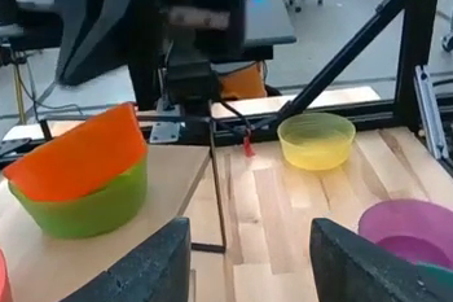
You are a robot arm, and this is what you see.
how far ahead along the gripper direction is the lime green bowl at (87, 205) 199 mm in the pointing direction.
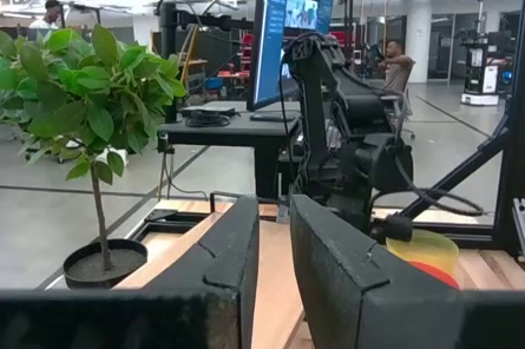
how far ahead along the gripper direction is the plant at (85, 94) 298 mm in the pointing direction.
